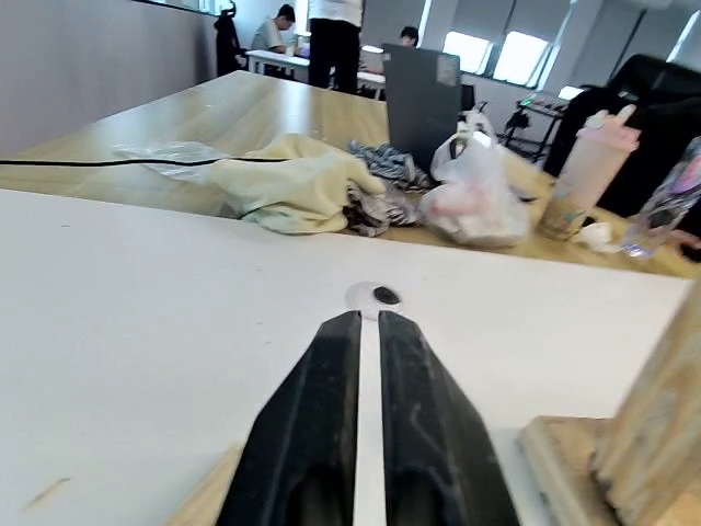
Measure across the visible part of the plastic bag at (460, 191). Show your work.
True size ≈ 12.9 cm
Edges: (420, 208), (504, 173)
Apparent size = √((504 - 420)² + (208 - 173)²) = 91 px
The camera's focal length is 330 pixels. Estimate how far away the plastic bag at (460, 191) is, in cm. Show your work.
Depth = focal length × true size / apparent size = 330 × 12.9 / 91 = 46.8 cm
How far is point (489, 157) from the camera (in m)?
0.473
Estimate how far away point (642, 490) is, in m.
0.144
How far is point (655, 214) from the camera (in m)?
0.557
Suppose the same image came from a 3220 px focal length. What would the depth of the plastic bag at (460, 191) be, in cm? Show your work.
Depth = focal length × true size / apparent size = 3220 × 12.9 / 91 = 456.5 cm
